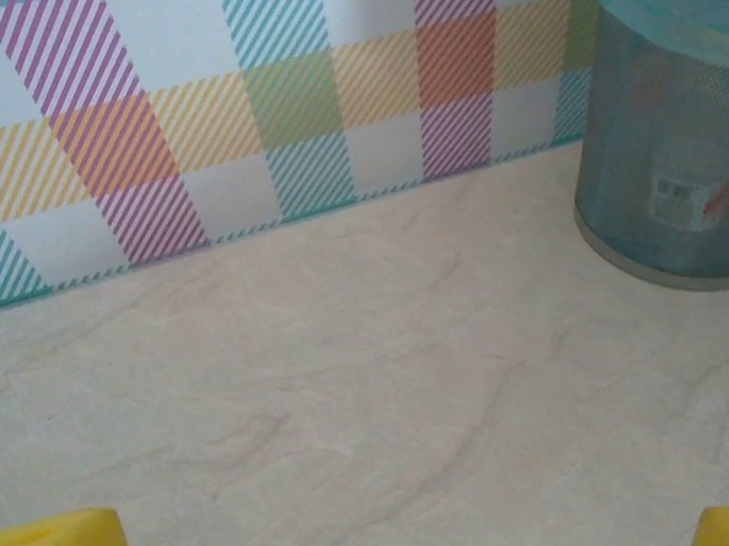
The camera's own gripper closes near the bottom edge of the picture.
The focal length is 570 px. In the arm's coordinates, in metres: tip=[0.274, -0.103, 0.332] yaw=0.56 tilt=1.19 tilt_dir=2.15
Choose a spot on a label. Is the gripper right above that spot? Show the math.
Label: pixel (680, 204)
Going straight down, the gripper lands: below the image
Error right in the image: about 0.211 m
Error up in the image: about 0.337 m
Image right, in the arm's axes = (cos(yaw), sin(yaw)) = (cos(0.56), sin(0.56)) = (0.847, 0.531)
Image up, in the arm's axes = (-sin(yaw), cos(yaw)) = (-0.531, 0.847)
Move = error right * image right + error up * image up = 0.211 * (0.847, 0.531) + 0.337 * (-0.531, 0.847) = (0.000, 0.397) m
Goal = tip + move = (0.274, -0.103) + (0.000, 0.397) = (0.274, 0.294) m
Length of the move = sqrt(0.000^2 + 0.397^2) = 0.397 m
Lined up (within 0.02 m)? 0.397 >= 0.02, so no
